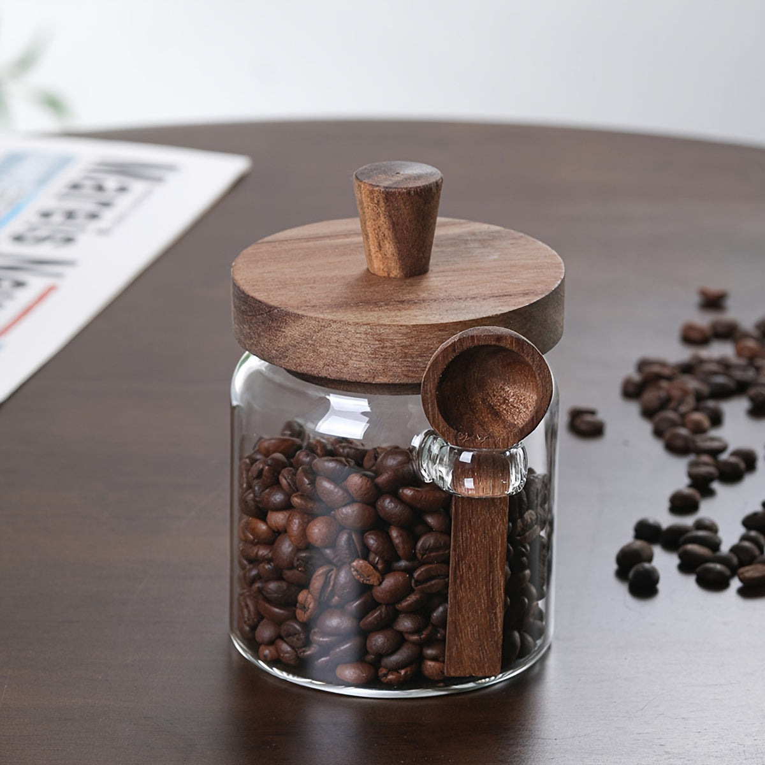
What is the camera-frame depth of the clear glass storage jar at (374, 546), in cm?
60.7
